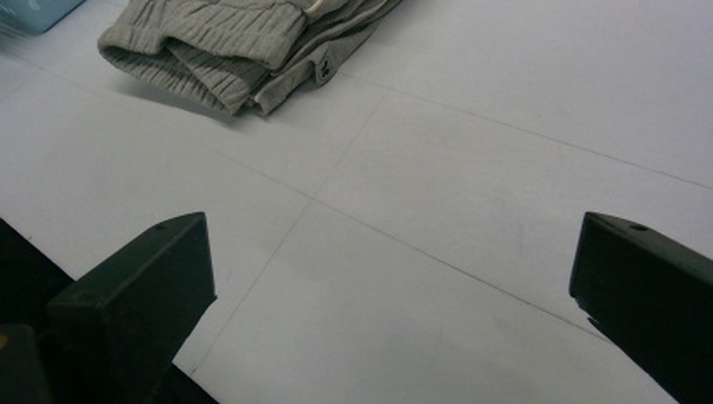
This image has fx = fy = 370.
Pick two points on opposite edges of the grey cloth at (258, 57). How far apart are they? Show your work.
True span ~ 18.0 cm
Opposite edges: (105, 57), (347, 57)
Span in pixels = 347 - 105 = 242 px
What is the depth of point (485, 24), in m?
0.26
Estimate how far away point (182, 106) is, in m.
0.27
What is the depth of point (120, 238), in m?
0.22
